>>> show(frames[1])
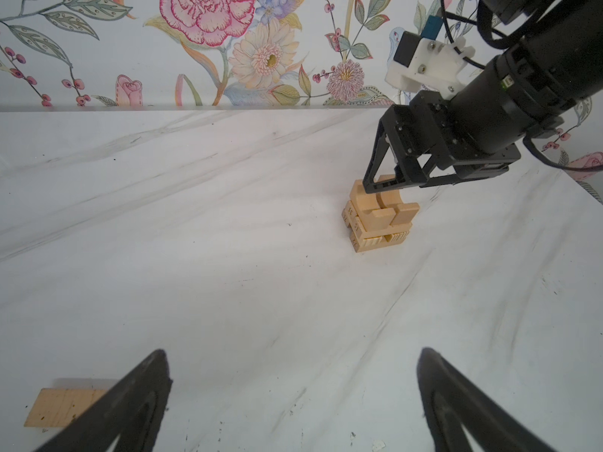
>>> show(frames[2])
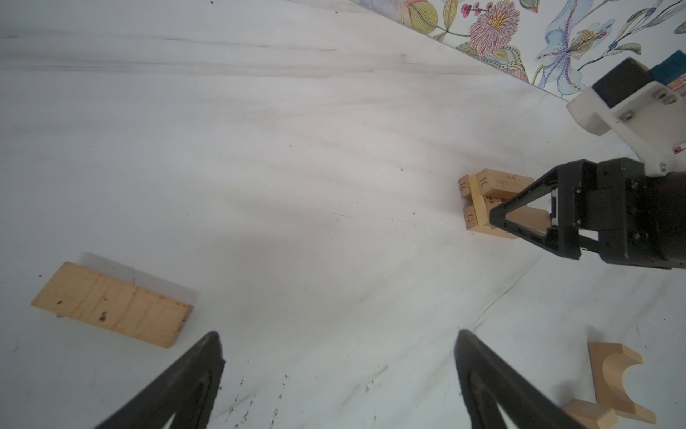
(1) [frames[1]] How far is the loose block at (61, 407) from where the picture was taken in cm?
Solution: 20.8 centimeters.
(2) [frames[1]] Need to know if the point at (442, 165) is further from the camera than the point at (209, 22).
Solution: No.
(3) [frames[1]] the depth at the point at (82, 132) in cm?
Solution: 40.6 centimeters.
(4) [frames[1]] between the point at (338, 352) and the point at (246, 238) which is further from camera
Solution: The point at (246, 238).
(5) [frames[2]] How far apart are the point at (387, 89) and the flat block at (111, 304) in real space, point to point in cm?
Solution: 34.6 centimeters.
